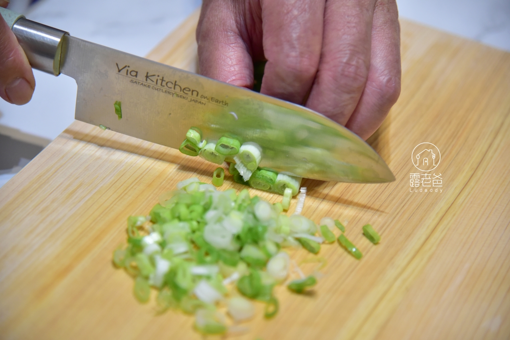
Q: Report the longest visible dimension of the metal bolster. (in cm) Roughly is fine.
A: 3 cm
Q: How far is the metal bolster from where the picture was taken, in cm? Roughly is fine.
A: 27 cm
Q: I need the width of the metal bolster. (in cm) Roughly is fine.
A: 2 cm
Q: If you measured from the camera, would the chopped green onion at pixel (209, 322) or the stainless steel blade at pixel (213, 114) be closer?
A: the chopped green onion
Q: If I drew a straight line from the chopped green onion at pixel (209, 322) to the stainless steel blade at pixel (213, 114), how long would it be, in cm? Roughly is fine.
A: 10 cm
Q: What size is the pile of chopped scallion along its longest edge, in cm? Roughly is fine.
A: 12 cm
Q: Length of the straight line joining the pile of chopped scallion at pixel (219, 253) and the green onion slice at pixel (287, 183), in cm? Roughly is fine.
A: 5 cm
